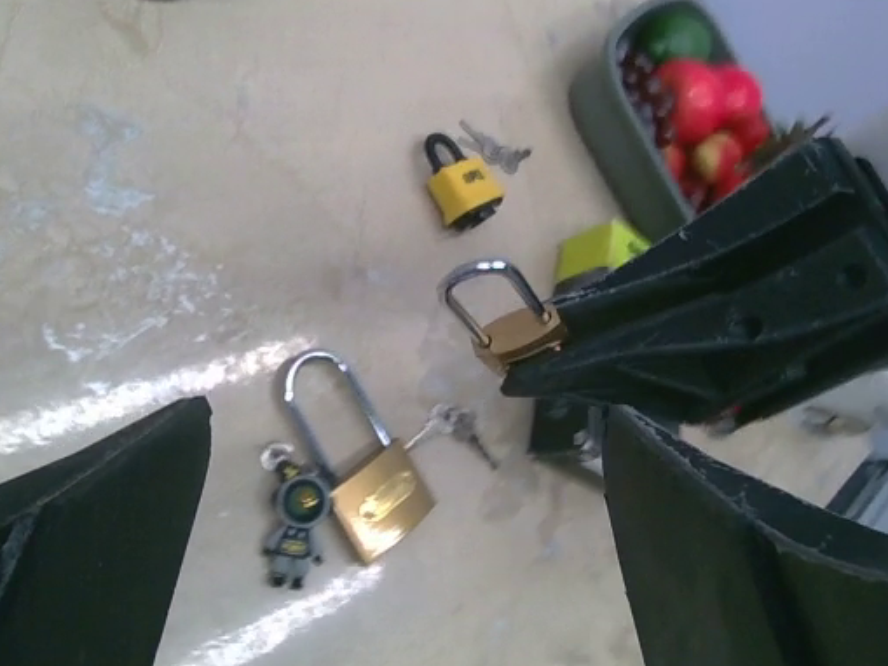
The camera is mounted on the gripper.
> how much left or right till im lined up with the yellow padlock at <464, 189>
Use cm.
right by 2.8 cm
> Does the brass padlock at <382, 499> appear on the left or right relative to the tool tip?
left
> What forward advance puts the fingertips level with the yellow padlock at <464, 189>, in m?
0.277 m
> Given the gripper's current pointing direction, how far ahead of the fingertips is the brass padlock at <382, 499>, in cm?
8.4 cm
